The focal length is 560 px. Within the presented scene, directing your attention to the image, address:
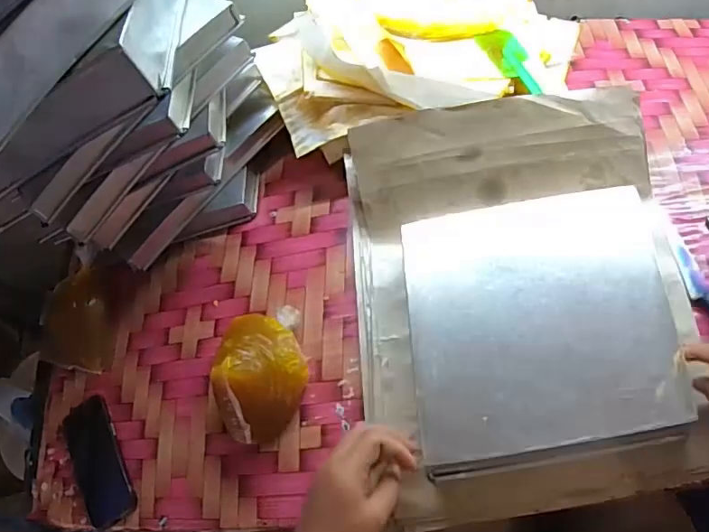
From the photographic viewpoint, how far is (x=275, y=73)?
625 mm

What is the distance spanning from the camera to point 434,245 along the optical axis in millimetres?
497

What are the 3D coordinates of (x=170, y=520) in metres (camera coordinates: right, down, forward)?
(-0.201, 0.252, 0.510)

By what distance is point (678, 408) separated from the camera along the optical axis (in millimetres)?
362

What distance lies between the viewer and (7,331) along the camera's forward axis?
4.040 feet

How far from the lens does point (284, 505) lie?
1.562 ft

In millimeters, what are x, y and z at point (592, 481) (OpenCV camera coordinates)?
(196, 176, 402)

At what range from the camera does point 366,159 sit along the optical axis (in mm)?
562

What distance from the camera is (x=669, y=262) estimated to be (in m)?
0.474

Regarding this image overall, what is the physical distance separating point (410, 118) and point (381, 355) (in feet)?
0.796

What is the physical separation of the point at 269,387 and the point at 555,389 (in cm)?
24.7

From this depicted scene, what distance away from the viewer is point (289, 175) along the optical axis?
26.38 inches

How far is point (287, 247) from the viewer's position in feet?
2.044

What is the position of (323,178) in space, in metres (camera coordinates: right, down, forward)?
(-0.038, -0.103, 0.647)
